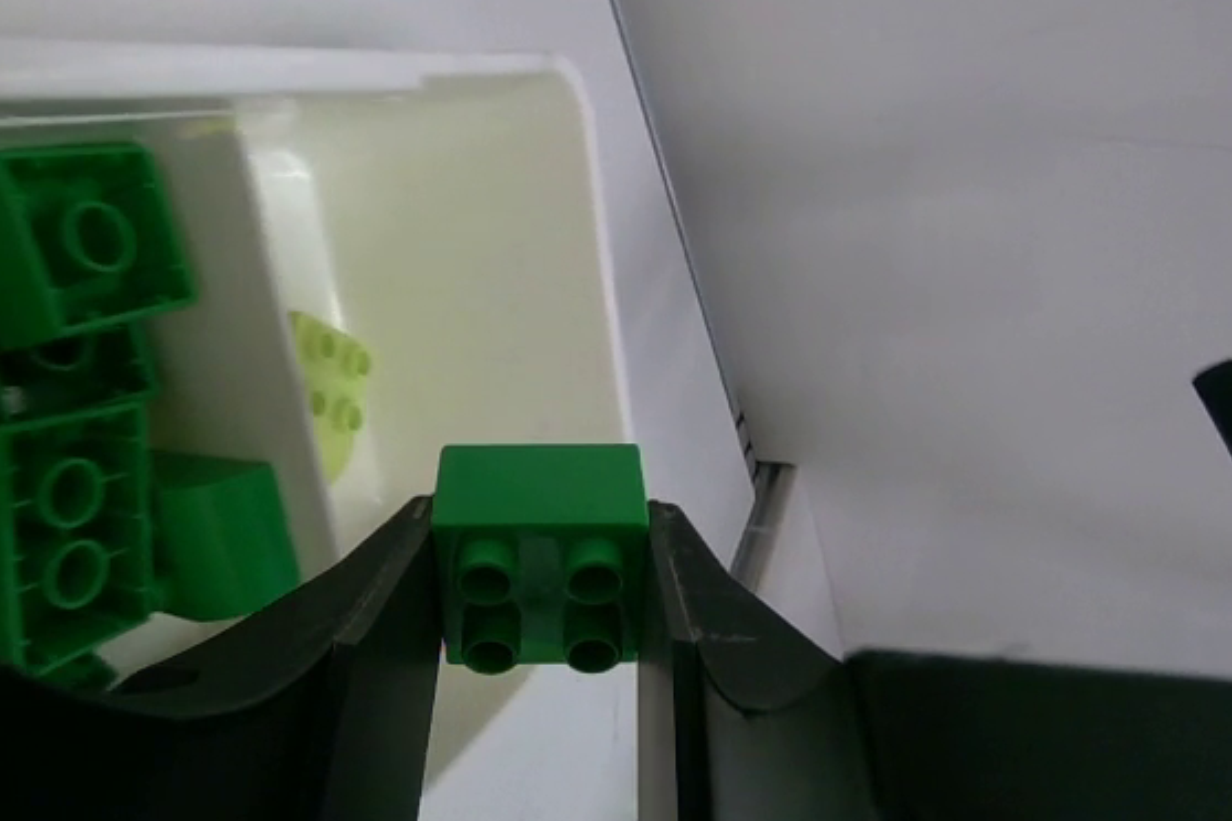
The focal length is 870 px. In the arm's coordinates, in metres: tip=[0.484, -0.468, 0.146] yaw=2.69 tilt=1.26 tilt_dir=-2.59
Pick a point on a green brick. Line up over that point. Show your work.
Green brick: pixel (539, 526)
Spot straight below the gripper: (261, 510)
Gap right in the image ≈ -0.021 m, ignoring height (the point only appears right of the landing spot because of the viewpoint)
Gap up in the image ≈ 0.001 m
Image right, in the arm's axes = (cos(yaw), sin(yaw)) = (cos(2.69), sin(2.69)) = (-0.900, 0.436)
Image up, in the arm's axes = (-sin(yaw), cos(yaw)) = (-0.436, -0.900)
Move = gap right × image right + gap up × image up = -0.021 × (-0.900, 0.436) + 0.001 × (-0.436, -0.900) = (0.018, -0.010) m
New position = tip + move = (0.484, -0.468) + (0.018, -0.010) = (0.502, -0.478) m
Distance to move = √(0.018² + (-0.010)²) = 0.021 m
Lined up before moving (within 0.02 m)? 0.021 ≥ 0.02, so no
